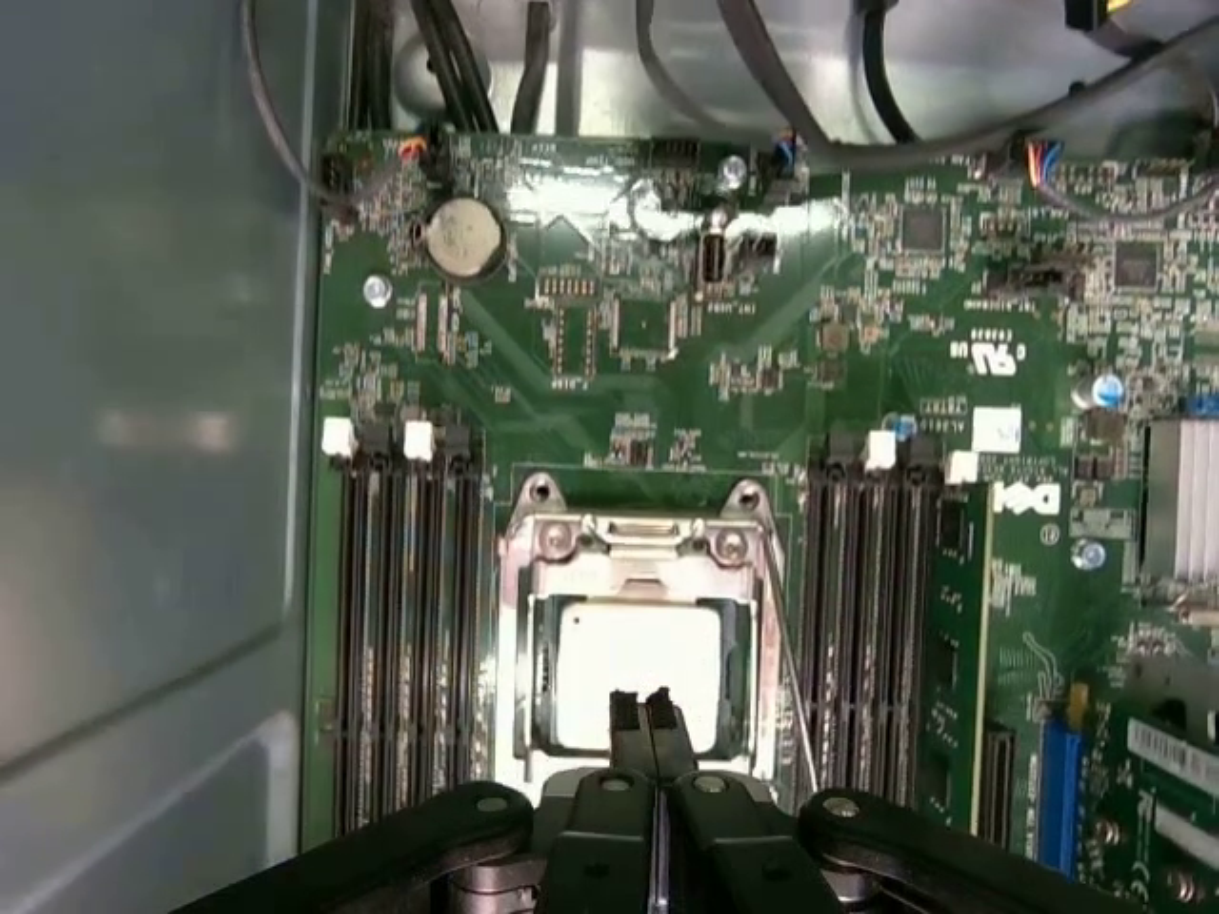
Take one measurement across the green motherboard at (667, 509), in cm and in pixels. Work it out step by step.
Real size ≈ 22.8 cm
Endpoints: (313, 489), (1144, 537)
Apparent size = √((1144 − 313)² + (537 − 489)²) = 832 px
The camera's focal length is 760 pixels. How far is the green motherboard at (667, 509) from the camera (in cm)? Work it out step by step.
Distance from the camera = focal length × real size ÷ apparent size = 760 × 22.8 ÷ 832 = 20.8 cm
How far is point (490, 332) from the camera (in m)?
0.207
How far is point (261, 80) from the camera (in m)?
0.165
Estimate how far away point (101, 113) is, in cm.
12.3
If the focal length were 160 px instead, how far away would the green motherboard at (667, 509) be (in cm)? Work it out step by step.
Distance from the camera = focal length × real size ÷ apparent size = 160 × 22.8 ÷ 832 = 4.4 cm
